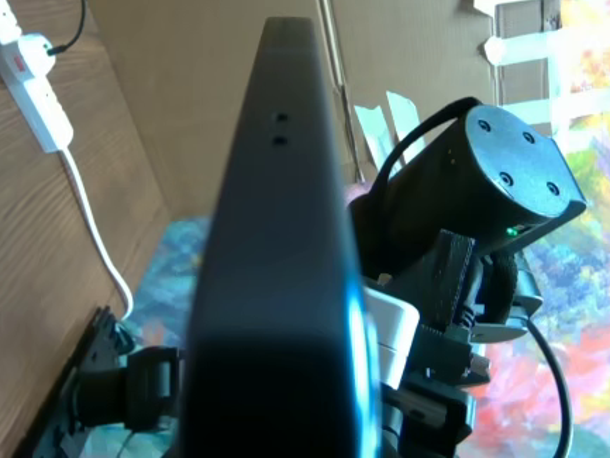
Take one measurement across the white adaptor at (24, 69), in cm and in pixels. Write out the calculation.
Actual span ≈ 6.5 cm
Opposite edges: (5, 81), (50, 55)
Apparent span = √((50 − 5)² + (81 − 55)²) = 52 px
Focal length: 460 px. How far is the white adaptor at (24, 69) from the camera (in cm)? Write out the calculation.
Depth = focal length × actual span / apparent span = 460 × 6.5 / 52 = 57.5 cm
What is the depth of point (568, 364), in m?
1.249
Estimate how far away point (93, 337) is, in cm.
62.3
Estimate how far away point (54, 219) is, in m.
0.621
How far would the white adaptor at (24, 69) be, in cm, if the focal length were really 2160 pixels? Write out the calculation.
Depth = focal length × actual span / apparent span = 2160 × 6.5 / 52 = 270.0 cm
